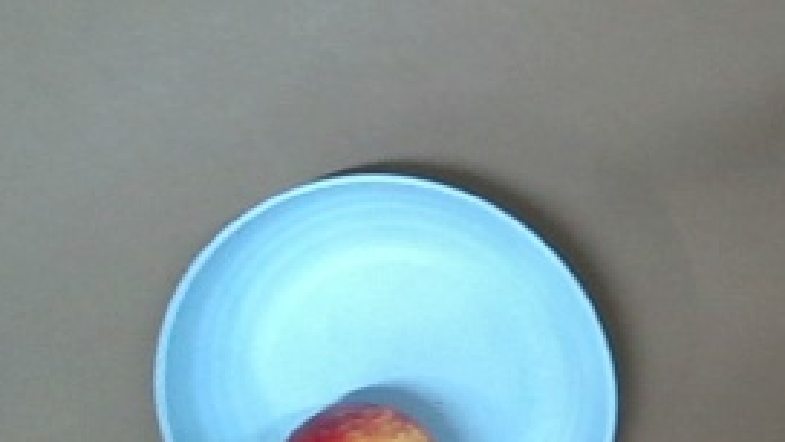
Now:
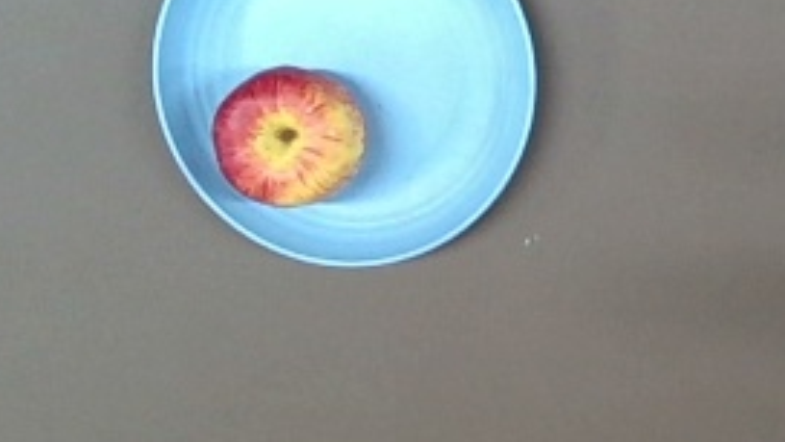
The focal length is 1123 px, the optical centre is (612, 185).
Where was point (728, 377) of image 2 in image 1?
out of view
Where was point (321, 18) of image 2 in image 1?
[334, 336]
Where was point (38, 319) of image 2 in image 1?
out of view
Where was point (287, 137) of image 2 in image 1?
out of view
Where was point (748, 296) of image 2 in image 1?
out of view
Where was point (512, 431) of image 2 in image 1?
out of view
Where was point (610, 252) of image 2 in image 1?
out of view
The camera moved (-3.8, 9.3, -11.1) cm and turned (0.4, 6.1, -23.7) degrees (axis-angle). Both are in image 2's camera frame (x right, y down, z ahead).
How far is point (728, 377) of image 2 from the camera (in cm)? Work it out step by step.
In image 1: out of view, so can't triangulate
Depth by eye ≈ 63.5 cm
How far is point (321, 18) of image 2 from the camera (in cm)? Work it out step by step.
In image 1: (334, 336)
Lens distortion: small
With the camera's turn undone = (334, 336) rotated by (-0.4, -6.1, 23.7) degrees = (165, 195)
Disparity in y = 195 - 18 = 177 px
Pixels from centre = 195 - 185 = 10 px
Depth = (focal length * move down - pixels from centre * move ahead) / disparity = (1123 * 9.3 - 10 * (-11.1)) / 177 = (10443.9 - (-111)) / 177 = 10554.9 / 177 = 59.6 cm
